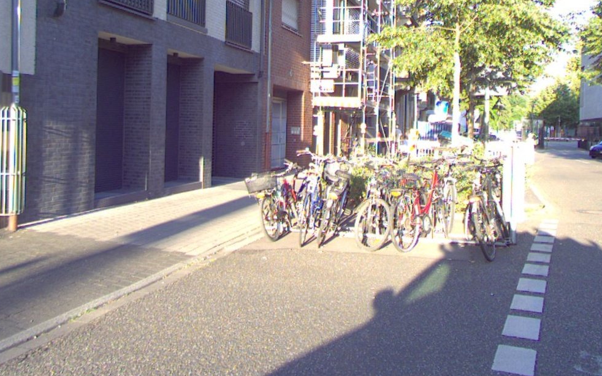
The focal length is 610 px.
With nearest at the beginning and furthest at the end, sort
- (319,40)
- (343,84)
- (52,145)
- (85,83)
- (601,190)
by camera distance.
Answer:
(52,145) → (85,83) → (601,190) → (319,40) → (343,84)

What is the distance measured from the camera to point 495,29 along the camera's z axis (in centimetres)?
1249

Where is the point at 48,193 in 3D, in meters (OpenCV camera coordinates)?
(-3.72, 0.09, 8.76)

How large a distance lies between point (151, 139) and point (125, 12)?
239 cm

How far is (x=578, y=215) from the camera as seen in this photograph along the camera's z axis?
437 inches

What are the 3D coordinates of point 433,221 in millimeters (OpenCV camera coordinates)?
(1734, 409, 8242)

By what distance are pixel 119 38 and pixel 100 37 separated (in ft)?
1.30

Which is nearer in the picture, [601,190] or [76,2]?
[76,2]

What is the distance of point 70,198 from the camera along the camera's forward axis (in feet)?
30.3

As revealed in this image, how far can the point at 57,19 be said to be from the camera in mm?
8627

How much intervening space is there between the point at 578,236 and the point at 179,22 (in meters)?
8.10

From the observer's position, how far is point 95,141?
9.76m

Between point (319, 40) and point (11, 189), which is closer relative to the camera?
point (11, 189)

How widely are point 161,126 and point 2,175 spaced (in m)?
4.16

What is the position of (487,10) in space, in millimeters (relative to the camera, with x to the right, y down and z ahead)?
(3816, -3506, 12480)

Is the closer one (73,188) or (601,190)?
(73,188)

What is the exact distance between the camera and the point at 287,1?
62.2 ft

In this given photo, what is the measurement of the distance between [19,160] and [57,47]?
1809 mm

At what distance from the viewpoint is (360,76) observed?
23159mm

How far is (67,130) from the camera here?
9.03m

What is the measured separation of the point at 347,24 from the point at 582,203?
10.9 metres

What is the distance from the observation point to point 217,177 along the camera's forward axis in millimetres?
16069

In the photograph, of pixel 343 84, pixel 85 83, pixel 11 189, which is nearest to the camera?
pixel 11 189
